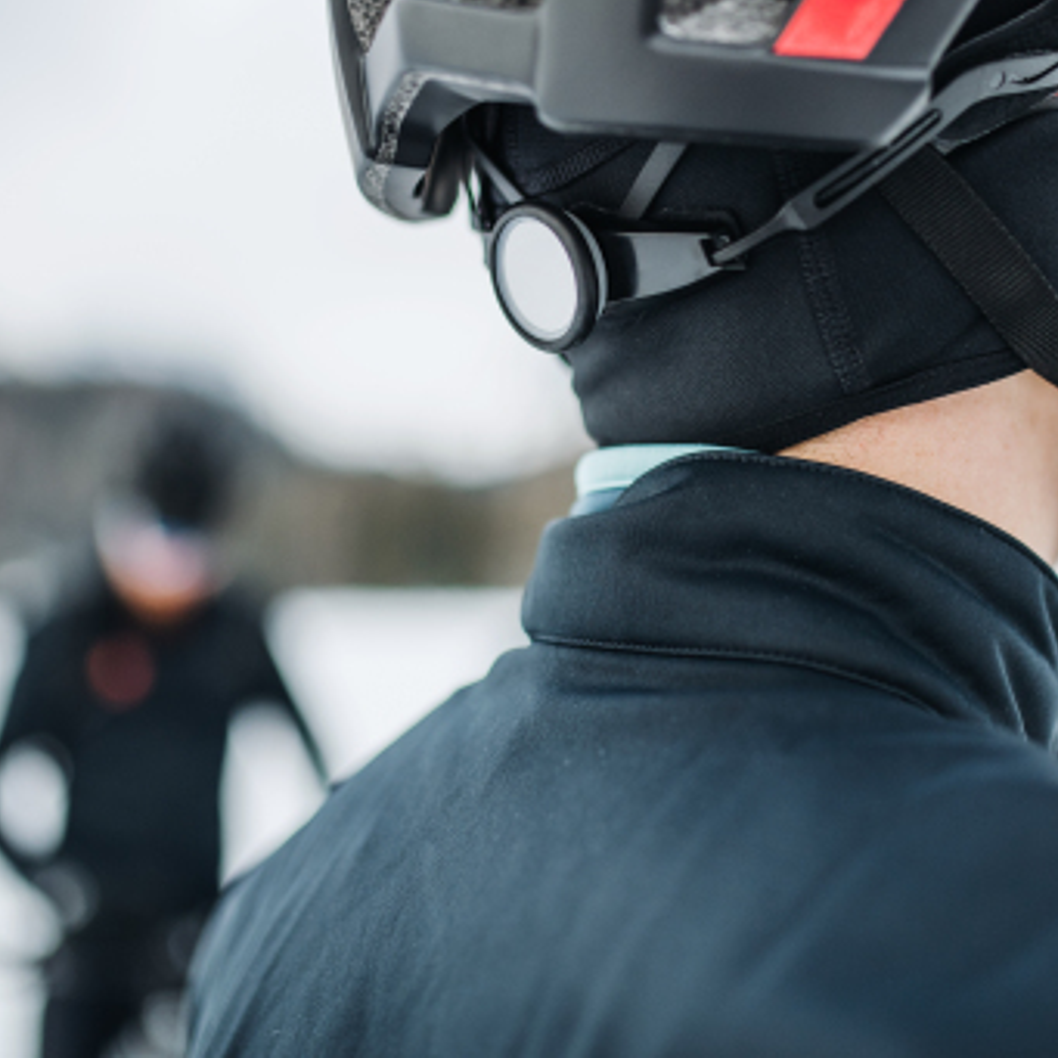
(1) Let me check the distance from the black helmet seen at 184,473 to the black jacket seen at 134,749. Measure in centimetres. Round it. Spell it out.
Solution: thirty-five centimetres
